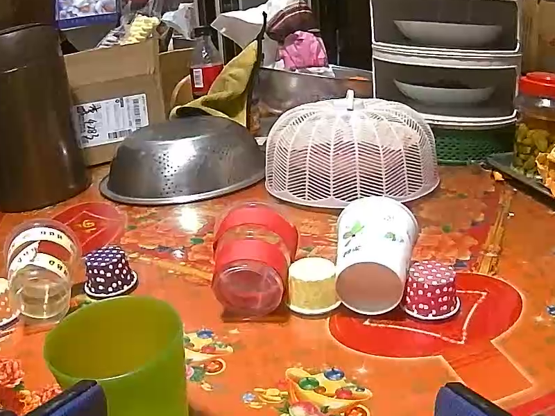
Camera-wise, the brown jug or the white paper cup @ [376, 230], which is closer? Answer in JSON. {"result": "white paper cup"}
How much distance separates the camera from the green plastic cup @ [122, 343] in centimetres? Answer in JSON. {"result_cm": 28.3}
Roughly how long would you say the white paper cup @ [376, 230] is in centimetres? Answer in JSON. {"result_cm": 9.8}
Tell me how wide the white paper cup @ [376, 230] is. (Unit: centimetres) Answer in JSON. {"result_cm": 5.7}
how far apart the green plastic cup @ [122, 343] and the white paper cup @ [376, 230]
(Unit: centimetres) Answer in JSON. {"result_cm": 21.2}
